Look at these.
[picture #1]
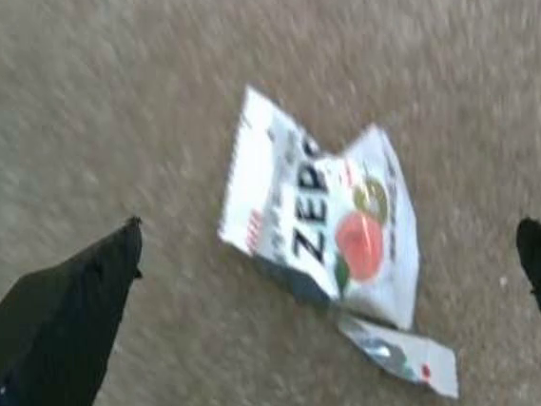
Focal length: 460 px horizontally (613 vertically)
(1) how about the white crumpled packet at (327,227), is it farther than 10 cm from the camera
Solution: yes
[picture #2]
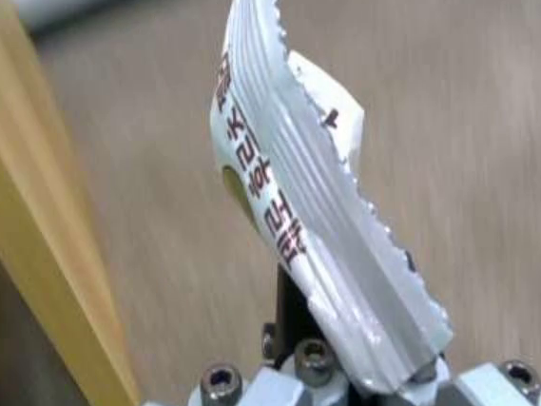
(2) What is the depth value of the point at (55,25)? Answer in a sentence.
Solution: It's about 88.8 cm away.
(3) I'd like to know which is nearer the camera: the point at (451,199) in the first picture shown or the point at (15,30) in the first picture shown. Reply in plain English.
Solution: Looks like the point at (451,199) in the first picture shown.
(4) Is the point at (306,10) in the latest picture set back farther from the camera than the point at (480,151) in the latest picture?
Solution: yes
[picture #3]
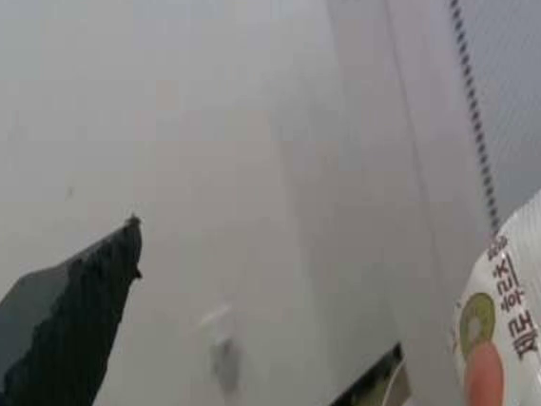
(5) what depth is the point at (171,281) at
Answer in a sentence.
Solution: Its depth is about 106.8 cm.
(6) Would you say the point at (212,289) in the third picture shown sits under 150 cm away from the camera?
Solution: yes
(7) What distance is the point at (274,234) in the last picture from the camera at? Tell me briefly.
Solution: 121.6 cm from the camera.
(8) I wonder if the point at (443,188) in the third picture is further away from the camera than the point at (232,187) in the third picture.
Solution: no
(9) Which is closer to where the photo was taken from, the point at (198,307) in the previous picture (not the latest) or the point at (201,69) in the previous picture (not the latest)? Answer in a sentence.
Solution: The point at (198,307) in the previous picture (not the latest) is closest.
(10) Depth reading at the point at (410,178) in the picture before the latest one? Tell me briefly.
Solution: Maybe 48.4 cm.
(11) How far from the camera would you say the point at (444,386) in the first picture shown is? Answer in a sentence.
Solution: The depth is 17.5 cm.
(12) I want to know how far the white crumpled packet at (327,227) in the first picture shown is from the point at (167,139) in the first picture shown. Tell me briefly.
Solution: Looks like 8.6 cm.
